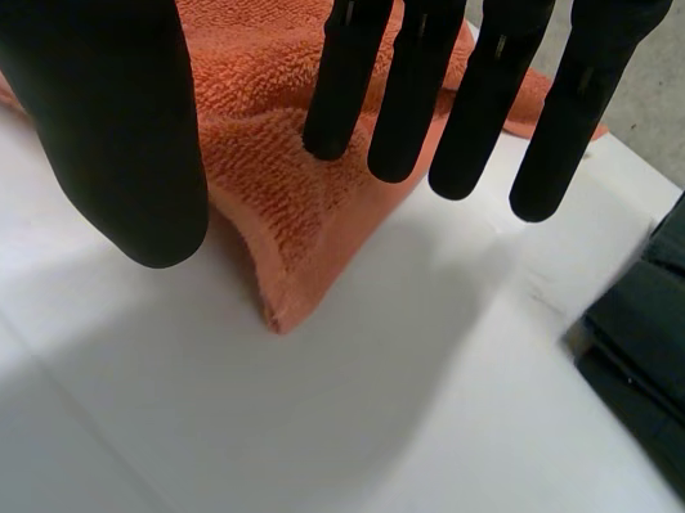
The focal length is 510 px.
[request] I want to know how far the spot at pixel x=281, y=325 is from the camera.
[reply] 13.0 centimeters
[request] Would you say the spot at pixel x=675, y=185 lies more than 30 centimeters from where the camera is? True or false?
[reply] True
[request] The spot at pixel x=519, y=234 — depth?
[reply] 23.4 centimeters
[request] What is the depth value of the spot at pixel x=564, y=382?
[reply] 17.1 centimeters
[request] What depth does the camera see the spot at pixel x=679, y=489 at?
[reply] 15.7 centimeters
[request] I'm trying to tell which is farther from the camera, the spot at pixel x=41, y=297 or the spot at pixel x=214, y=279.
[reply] The spot at pixel x=214, y=279
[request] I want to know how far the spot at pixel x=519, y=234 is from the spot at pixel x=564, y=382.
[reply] 8.2 centimeters
